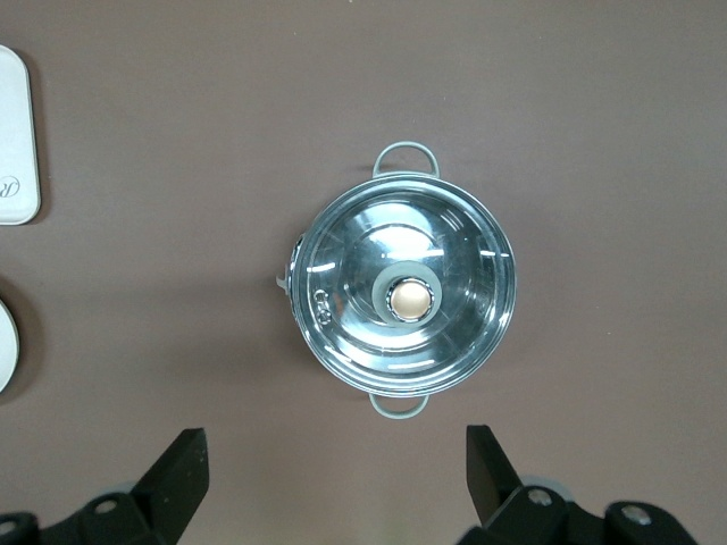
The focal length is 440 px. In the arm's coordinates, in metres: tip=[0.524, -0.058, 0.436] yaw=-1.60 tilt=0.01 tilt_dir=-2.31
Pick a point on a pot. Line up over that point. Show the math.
Pot: pixel (398, 283)
Spot straight below the gripper: (352, 283)
Error right in the picture ≈ 0.045 m
Error up in the picture ≈ 0.018 m
Picture right, in the arm's axes = (cos(yaw), sin(yaw)) = (cos(-1.60), sin(-1.60)) = (-0.029, -1.000)
Picture up, in the arm's axes = (-sin(yaw), cos(yaw)) = (1.000, -0.029)
Move = error right × picture right + error up × picture up = 0.045 × (-0.029, -1.000) + 0.018 × (1.000, -0.029) = (0.017, -0.046) m
Goal = tip + move = (0.524, -0.058) + (0.017, -0.046) = (0.541, -0.104) m
Length of the move = √(0.017² + (-0.046)²) = 0.049 m
Lined up before the move (within 0.02 m)? 0.049 ≥ 0.02, so no
